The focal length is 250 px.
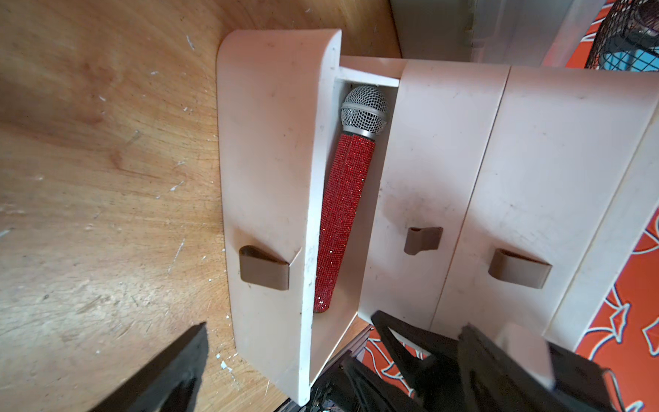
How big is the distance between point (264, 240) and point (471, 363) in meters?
0.126

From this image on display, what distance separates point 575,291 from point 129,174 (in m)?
0.283

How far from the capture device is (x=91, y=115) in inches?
4.25

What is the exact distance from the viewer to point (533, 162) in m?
0.166

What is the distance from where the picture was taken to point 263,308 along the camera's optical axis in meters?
0.194

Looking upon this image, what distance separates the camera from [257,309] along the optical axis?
199 millimetres

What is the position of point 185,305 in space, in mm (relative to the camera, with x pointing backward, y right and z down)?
(-180, -102, 66)

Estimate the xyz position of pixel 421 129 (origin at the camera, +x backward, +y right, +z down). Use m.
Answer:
(-0.196, 0.073, -0.057)

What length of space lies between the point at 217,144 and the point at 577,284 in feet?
0.846

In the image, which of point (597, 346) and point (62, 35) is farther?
point (597, 346)

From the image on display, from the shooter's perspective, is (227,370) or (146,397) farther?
(227,370)

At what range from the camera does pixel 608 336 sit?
626 millimetres

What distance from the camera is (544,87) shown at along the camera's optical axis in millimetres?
156

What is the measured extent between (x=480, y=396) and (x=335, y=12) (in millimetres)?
273

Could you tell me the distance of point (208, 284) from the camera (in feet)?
0.629

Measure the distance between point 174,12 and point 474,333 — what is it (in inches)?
7.38

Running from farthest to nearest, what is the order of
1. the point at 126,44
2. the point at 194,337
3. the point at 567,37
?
the point at 567,37
the point at 126,44
the point at 194,337

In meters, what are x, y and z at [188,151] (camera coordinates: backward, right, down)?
(-0.149, -0.085, -0.031)

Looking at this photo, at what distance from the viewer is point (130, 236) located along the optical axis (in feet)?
0.445

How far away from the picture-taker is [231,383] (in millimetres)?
254

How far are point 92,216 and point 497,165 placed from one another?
0.788ft

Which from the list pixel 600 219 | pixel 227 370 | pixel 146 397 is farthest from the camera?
pixel 227 370

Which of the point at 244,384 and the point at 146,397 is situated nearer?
the point at 146,397
